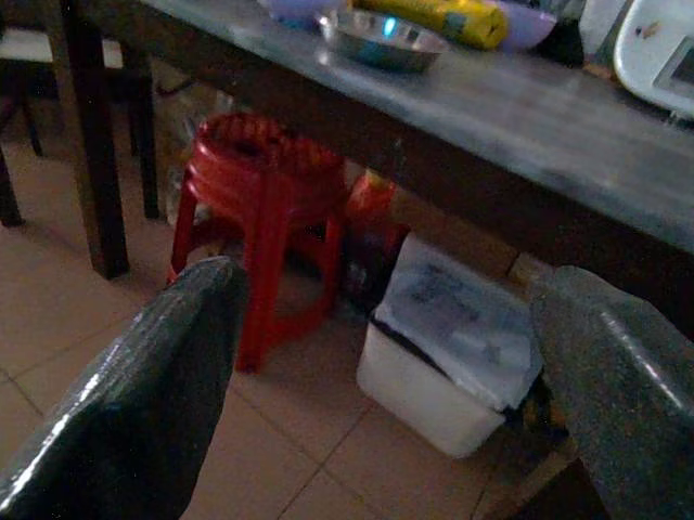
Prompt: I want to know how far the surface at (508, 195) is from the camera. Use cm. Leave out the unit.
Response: 40.2

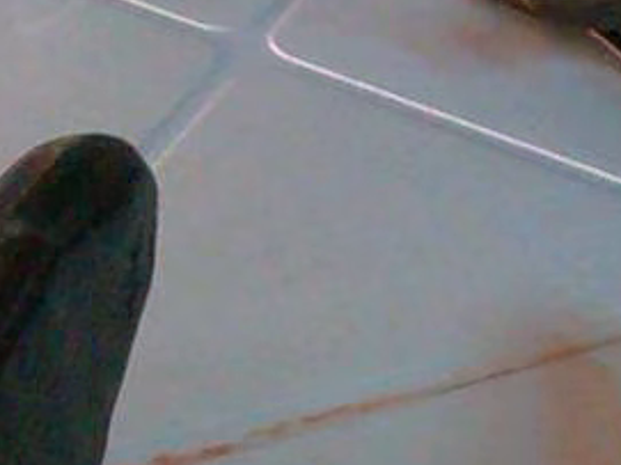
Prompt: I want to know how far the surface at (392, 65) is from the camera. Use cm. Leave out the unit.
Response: 20.2

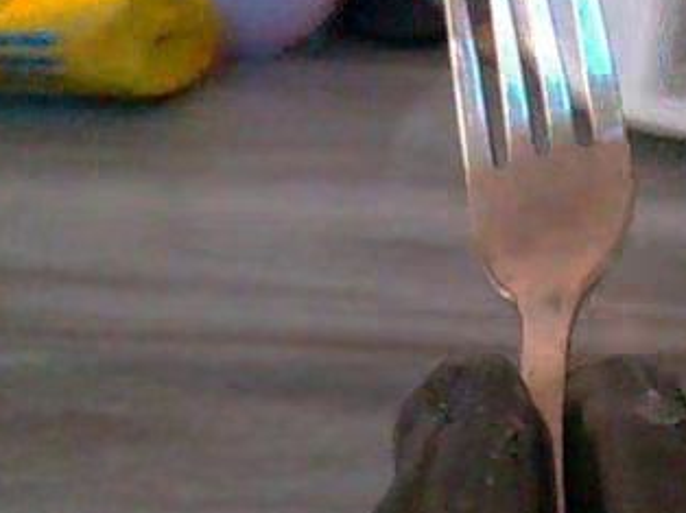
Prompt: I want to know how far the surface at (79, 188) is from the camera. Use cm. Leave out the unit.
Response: 37.4

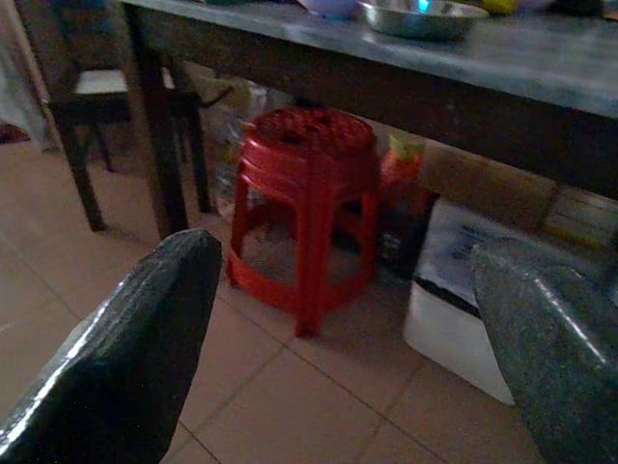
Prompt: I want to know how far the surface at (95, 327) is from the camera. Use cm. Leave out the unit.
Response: 6.1

